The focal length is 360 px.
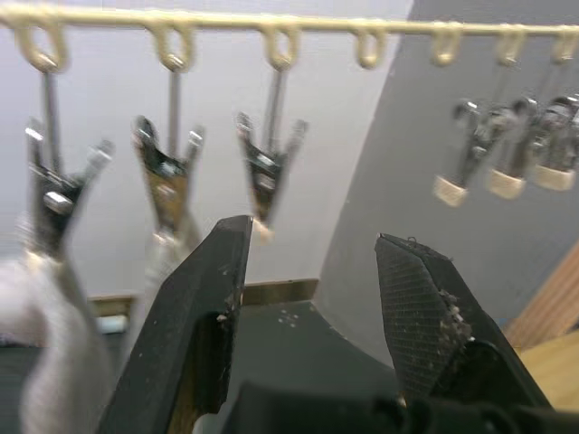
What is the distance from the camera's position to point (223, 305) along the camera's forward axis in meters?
0.07

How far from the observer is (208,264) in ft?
0.24

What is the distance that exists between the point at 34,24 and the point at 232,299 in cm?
10.4

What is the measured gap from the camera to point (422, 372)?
7.2 cm

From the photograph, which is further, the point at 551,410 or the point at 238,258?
the point at 238,258

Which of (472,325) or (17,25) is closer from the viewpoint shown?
(472,325)

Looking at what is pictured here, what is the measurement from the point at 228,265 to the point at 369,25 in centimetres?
15.8

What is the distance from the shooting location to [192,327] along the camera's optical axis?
61 millimetres

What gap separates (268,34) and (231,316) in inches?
5.78

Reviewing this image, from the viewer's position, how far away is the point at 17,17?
100 millimetres

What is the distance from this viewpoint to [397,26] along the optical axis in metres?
0.18

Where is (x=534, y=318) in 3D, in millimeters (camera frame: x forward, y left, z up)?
(479, -331, -137)

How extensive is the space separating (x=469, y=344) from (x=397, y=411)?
2.3 centimetres

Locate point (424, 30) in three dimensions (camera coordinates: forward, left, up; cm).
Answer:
(18.7, -7.1, 10.0)

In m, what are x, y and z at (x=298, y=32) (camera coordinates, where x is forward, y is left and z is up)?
(0.171, -0.004, 0.090)

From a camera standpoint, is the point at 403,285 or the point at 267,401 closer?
the point at 267,401

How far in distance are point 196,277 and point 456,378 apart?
0.173ft

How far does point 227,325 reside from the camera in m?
0.07

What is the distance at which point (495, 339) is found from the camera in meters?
0.06

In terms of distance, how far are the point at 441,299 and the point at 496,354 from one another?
0.01 m

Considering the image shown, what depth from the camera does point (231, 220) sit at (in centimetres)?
9.2
